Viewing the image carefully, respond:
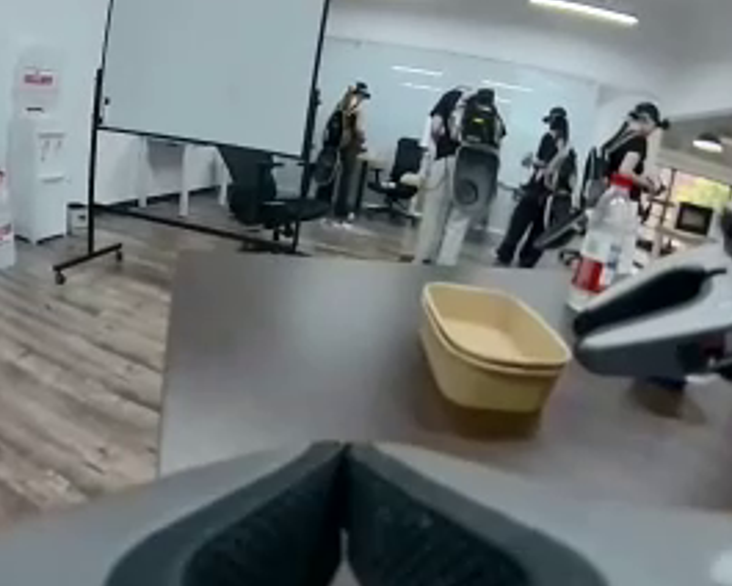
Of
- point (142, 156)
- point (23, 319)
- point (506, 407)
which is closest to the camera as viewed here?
point (506, 407)

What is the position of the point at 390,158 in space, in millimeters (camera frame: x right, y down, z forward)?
(354, -1813, 5459)

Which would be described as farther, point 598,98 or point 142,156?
point 598,98

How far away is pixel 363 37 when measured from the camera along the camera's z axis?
16.324 ft

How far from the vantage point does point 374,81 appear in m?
5.15

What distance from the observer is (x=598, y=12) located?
4022mm

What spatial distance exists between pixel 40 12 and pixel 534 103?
5.41 meters

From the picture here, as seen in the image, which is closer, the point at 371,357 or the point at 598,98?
the point at 371,357

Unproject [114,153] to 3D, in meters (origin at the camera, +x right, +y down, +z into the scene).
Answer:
(-2.322, -1.253, 3.308)

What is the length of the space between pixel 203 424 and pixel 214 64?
2.08 metres

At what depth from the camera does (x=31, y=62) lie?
2102mm

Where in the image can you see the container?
(495, 346)

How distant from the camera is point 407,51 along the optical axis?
4.96 m

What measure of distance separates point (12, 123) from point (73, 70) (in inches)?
27.64

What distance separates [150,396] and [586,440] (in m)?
1.52

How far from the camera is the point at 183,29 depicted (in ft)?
5.79

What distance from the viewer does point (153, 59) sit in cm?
183.1

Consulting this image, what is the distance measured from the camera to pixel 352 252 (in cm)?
376.2
